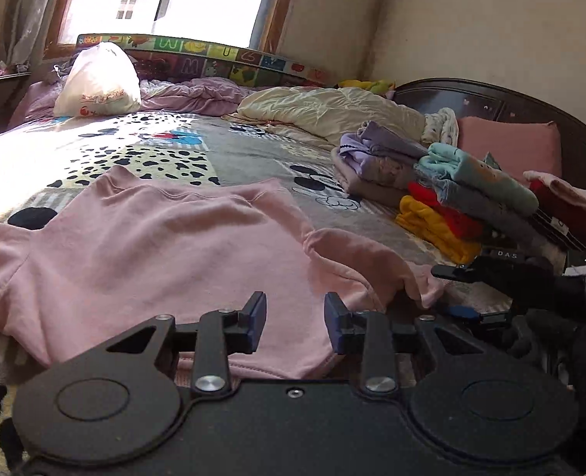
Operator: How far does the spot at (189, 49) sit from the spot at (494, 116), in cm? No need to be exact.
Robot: 170
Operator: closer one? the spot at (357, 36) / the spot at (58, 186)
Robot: spot at (58, 186)
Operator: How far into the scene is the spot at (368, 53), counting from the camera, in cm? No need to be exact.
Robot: 184
